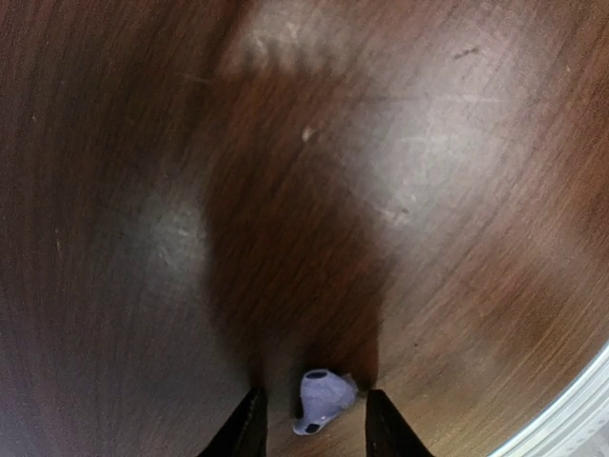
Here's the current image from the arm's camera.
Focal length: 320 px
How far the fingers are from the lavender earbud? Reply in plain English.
0.3 inches.
